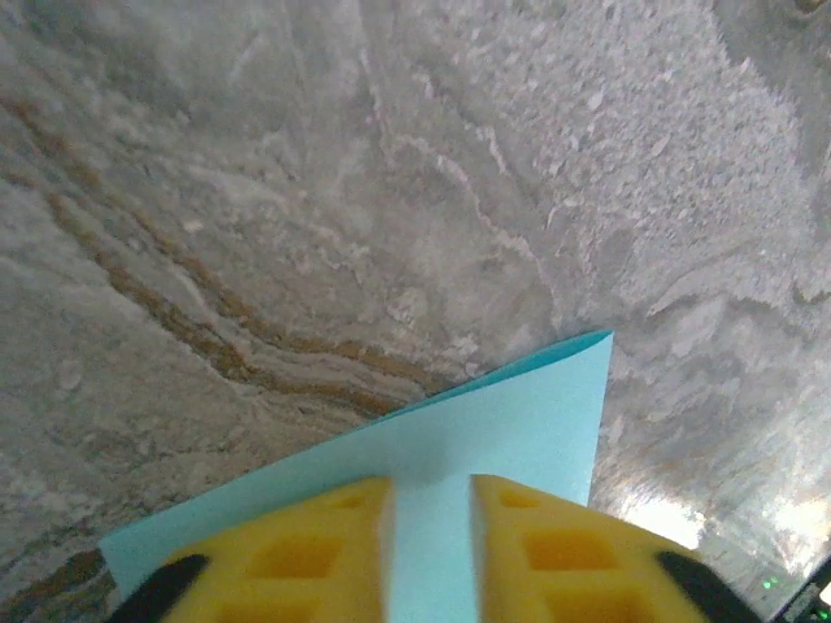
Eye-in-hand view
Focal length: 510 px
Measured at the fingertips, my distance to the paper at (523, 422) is 2.8 centimetres.
